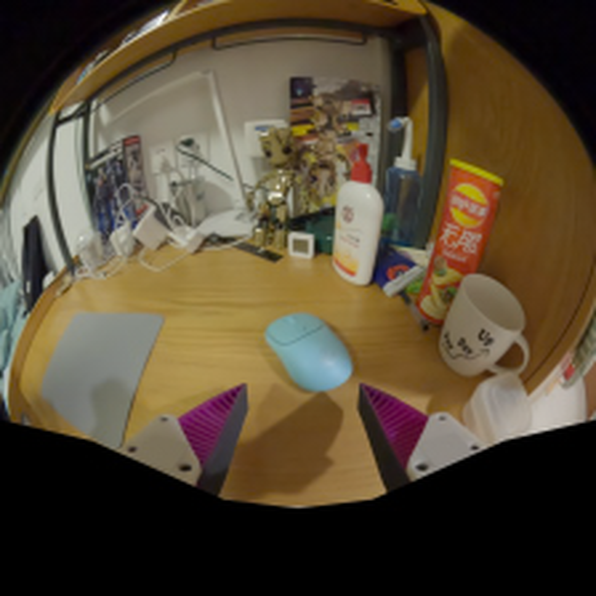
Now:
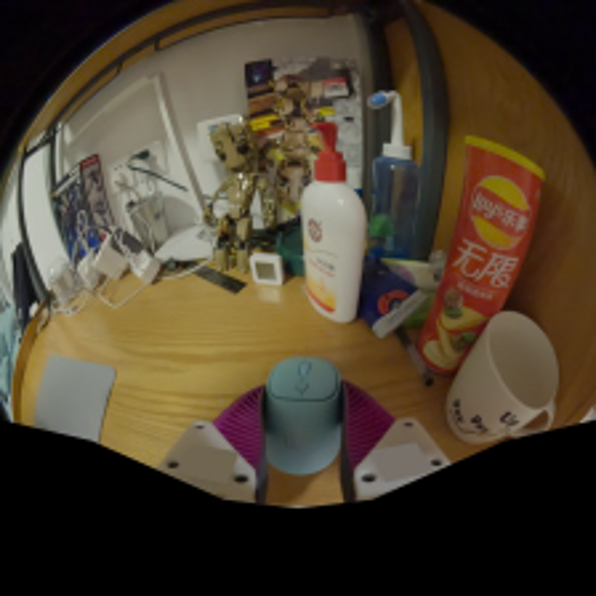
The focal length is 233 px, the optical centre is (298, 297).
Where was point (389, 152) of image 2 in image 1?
[399, 164]
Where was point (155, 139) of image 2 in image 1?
[201, 130]
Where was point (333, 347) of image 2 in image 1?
[354, 300]
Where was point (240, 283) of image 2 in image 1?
[278, 255]
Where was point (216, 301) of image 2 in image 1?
[258, 267]
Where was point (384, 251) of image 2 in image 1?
[391, 240]
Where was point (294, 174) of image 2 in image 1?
[322, 174]
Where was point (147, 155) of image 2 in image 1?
[191, 143]
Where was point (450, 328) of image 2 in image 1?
[439, 284]
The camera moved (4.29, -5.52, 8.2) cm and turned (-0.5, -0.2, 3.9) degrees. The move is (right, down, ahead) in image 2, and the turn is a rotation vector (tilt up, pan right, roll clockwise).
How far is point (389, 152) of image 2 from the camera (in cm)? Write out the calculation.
In image 1: (399, 164)
Lens distortion: too large to triangulate
Depth ≈ 24.7 cm
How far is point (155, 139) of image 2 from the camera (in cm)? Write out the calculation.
In image 1: (201, 130)
Lens distortion: too large to triangulate
Depth ≈ 33.6 cm
